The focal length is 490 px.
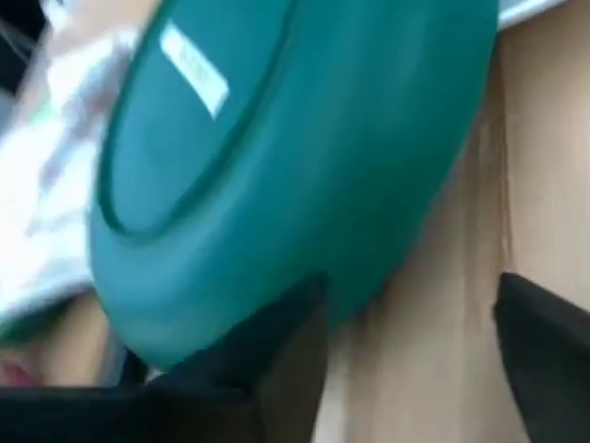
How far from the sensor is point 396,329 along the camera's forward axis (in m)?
0.163

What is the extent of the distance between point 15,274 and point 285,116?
0.315 m

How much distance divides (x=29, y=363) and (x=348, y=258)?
1.292 ft

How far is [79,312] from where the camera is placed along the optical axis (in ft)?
1.299

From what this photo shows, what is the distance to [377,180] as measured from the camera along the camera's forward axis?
5.26 inches

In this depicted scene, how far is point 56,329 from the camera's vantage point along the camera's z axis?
419 mm

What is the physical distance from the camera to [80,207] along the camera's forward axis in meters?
0.357

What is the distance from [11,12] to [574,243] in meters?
3.988

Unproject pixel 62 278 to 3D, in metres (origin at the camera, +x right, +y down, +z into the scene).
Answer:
(-0.158, 0.039, 0.356)

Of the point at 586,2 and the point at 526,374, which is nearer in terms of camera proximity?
the point at 526,374

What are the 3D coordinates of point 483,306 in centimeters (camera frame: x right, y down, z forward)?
(5.7, 2.6, 14.1)

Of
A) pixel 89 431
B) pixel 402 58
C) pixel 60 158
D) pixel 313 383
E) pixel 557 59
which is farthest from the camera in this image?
pixel 60 158

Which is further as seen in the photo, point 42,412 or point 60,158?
point 60,158

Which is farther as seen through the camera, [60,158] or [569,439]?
[60,158]

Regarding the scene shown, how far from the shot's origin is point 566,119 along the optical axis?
0.456 feet

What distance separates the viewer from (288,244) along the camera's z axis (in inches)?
5.45

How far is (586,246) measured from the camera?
0.405 ft

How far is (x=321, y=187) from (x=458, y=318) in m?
0.060

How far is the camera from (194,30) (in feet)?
0.781

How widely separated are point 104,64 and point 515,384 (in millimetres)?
378

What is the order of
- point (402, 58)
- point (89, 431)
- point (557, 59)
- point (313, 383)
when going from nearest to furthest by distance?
point (89, 431) → point (313, 383) → point (402, 58) → point (557, 59)

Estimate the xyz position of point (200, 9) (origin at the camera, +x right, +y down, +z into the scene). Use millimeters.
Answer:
(-45, -103, 242)

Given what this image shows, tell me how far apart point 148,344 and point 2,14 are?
12.664 ft
